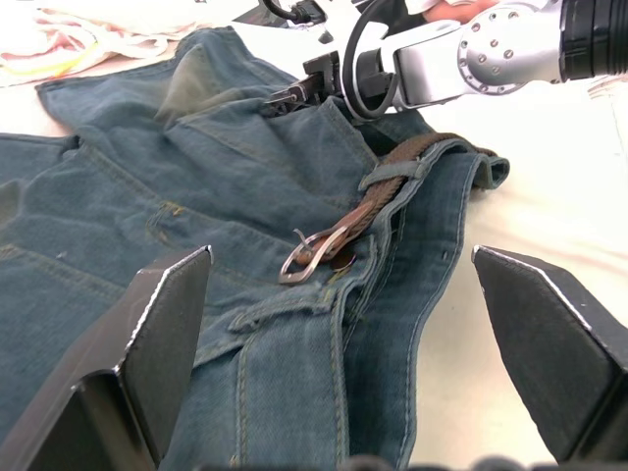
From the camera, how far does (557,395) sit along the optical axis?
7.0 centimetres

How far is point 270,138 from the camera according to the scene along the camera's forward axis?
35.6 centimetres

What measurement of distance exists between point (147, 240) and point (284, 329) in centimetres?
14.0

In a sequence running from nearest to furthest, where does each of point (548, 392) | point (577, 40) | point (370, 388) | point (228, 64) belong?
point (548, 392)
point (370, 388)
point (577, 40)
point (228, 64)

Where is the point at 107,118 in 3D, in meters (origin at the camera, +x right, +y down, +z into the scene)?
(-0.205, -0.116, 0.387)

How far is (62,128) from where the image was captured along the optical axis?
398 millimetres

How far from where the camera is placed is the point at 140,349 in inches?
2.47

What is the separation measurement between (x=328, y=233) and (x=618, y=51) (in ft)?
0.635

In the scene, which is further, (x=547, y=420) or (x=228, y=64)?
(x=228, y=64)

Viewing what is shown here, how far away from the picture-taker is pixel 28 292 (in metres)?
0.229

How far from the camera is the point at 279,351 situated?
0.159 meters

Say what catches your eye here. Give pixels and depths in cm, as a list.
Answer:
- dark brown braided belt (379, 200): 22.8 cm

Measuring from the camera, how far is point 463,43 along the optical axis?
254 millimetres

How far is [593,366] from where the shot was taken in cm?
6.1

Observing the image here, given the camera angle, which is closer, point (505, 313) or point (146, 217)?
point (505, 313)

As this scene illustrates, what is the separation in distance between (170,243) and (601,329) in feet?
0.785

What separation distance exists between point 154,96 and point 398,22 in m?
0.269

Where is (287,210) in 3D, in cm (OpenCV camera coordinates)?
(-1.6, -1.7, 28.0)
